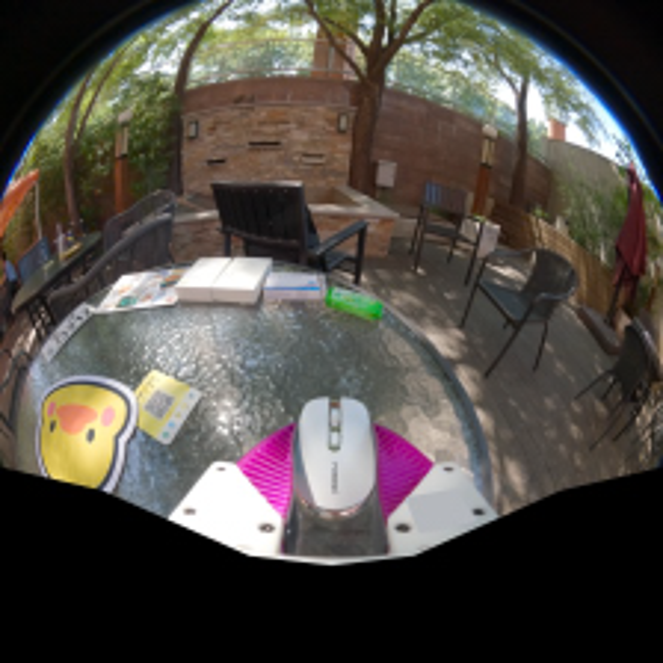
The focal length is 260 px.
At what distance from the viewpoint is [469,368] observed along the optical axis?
138.0 cm

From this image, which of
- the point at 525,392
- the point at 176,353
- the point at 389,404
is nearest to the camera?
the point at 389,404

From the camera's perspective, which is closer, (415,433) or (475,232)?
(415,433)

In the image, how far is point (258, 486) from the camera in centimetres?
8.5

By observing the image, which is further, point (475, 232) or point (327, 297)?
point (475, 232)

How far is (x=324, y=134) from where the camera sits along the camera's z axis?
9.889ft

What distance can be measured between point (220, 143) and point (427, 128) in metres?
3.44

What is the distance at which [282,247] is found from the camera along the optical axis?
3.047 ft

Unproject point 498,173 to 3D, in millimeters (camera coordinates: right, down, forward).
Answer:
(3433, -3241, 3688)

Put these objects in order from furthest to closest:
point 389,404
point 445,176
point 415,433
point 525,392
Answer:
point 445,176, point 525,392, point 389,404, point 415,433

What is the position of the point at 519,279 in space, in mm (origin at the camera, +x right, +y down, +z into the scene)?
(2460, -669, 2685)

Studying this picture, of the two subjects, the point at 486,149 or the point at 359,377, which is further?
the point at 486,149

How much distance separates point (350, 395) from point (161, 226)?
831 mm

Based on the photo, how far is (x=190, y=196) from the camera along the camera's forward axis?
3144mm

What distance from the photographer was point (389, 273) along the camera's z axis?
7.295 feet

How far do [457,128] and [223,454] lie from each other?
548.7 centimetres

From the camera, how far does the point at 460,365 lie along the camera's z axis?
1400 mm

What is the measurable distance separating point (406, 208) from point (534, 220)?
252.9 centimetres

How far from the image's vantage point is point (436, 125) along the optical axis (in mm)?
3191

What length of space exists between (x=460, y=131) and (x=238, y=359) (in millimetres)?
5415

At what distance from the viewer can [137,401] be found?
0.23 meters

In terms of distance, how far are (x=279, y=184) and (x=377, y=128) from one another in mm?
3863

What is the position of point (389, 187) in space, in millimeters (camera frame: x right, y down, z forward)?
(993, -2473, 3930)
